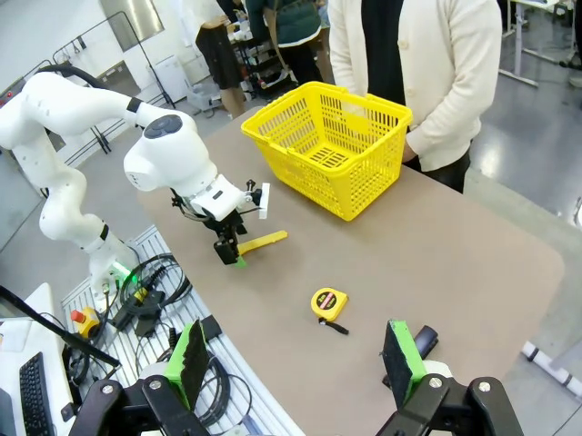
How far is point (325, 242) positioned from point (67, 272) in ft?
8.770

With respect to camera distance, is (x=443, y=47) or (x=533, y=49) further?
(x=533, y=49)

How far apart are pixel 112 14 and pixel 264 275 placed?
422.5 cm

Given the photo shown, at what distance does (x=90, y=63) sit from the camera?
3232mm

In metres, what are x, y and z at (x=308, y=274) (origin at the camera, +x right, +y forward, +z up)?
(0.039, 0.683, -0.102)

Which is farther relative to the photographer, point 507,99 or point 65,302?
point 507,99

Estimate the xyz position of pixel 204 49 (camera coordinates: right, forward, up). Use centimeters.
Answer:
(-64.4, 216.8, 132.5)

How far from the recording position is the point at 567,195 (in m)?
1.569

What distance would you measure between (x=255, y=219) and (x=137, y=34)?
4007 millimetres

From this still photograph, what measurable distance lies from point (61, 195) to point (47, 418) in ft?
2.141

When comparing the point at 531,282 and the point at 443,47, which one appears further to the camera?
the point at 443,47

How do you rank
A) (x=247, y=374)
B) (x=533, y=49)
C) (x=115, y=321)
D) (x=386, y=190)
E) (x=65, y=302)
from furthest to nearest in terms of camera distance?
1. (x=533, y=49)
2. (x=65, y=302)
3. (x=115, y=321)
4. (x=386, y=190)
5. (x=247, y=374)

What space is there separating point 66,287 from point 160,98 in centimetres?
291.3

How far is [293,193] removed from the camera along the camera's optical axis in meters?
0.858

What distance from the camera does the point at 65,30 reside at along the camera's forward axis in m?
2.788

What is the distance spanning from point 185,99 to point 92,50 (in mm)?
1490

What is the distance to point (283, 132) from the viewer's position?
862 mm

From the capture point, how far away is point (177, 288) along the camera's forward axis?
91.8cm

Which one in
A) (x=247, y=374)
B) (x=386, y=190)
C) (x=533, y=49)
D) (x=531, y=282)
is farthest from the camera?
(x=533, y=49)

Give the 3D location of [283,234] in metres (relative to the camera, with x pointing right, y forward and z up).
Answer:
(-0.016, 0.765, -0.020)

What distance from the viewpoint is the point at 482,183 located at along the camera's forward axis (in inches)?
72.16

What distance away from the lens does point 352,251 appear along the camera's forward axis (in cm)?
68.8

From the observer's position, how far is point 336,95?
80.1 centimetres
